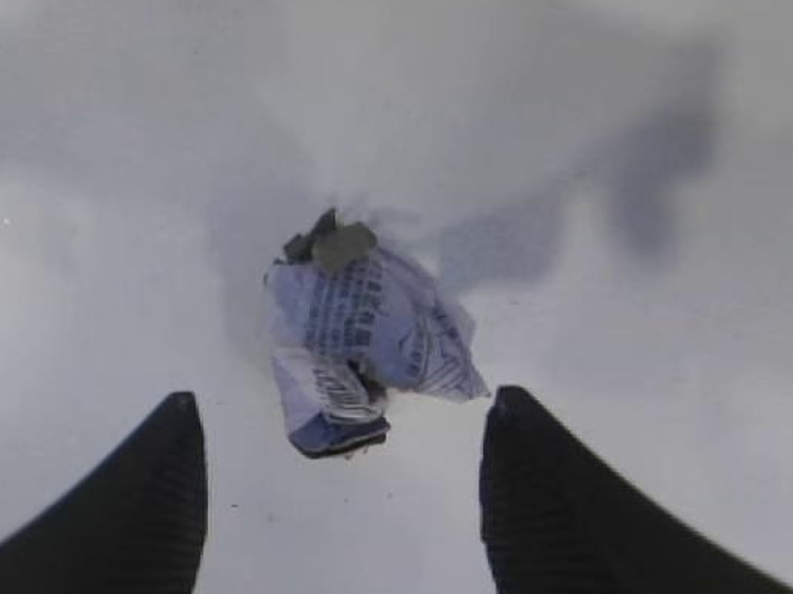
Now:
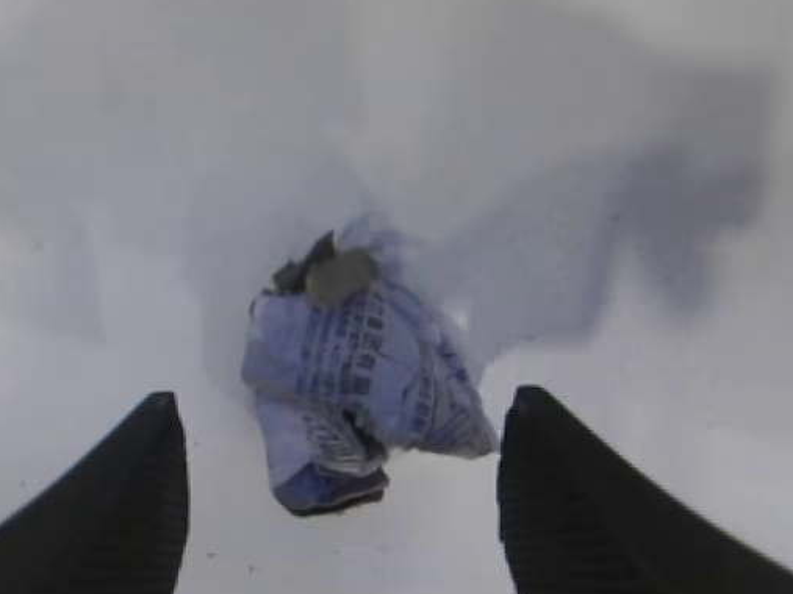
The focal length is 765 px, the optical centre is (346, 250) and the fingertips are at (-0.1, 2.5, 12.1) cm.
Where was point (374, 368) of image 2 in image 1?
[373, 323]
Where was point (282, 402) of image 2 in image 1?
[294, 358]
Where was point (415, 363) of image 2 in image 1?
[409, 319]
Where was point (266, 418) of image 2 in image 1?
[280, 371]
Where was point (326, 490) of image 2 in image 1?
[335, 435]
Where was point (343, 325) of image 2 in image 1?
[346, 288]
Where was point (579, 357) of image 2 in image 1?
[545, 296]
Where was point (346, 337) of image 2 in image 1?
[349, 297]
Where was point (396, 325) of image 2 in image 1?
[393, 288]
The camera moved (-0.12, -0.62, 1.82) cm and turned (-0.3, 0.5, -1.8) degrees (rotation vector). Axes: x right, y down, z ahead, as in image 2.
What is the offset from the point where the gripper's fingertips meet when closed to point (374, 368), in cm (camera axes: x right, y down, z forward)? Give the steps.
In image 1: (373, 323)
Lens distortion: small
With the camera's turn undone = (373, 323) rotated by (0.3, -0.5, 1.8) degrees = (364, 320)
Parallax in y = 320 − 368 = -48 px
Pixels from centre = 320 − 250 = 70 px
Depth = (focal length × move down − pixels from centre × move ahead) / parallax = (765 × (-0.62) − 70 × 1.82) / (-48) = (-474.3 − 127.4) / (-48) = -601.7 / (-48) = 12.5 cm
Right of the camera = (x − centre x) × depth / focal length = (374 − 346) × 12.5 / 765 = 0.5 cm
Down from the camera = (y − centre y) × depth / focal length = (368 − 250) × 12.5 / 765 = 1.9 cm
Offset = (right, down, depth) − fingertips = (0.5, 1.9, 12.5) − (-0.1, 2.5, 12.1) = (0.6, -0.6, 0.4) cm
Between the fingers? maybe
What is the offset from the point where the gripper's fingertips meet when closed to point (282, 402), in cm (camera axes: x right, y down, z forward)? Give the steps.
In image 1: (294, 358)
Lens distortion: small
With the camera's turn undone = (294, 358) rotated by (0.3, -0.5, 1.8) degrees = (284, 352)
Parallax in y = 352 − 402 = -50 px
Pixels from centre = 352 − 250 = 102 px
Depth = (focal length × move down − pixels from centre × move ahead) / parallax = (765 × (-0.62) − 102 × 1.82) / (-50) = (-474.3 − 185.64) / (-50) = -659.94 / (-50) = 13.2 cm
Right of the camera = (x − centre x) × depth / focal length = (282 − 346) × 13.2 / 765 = -1.1 cm
Down from the camera = (y − centre y) × depth / focal length = (402 − 250) × 13.2 / 765 = 2.6 cm
Offset = (right, down, depth) − fingertips = (-1.1, 2.6, 13.2) − (-0.1, 2.5, 12.1) = (-1.0, 0.1, 1.1) cm
Between the fingers? maybe
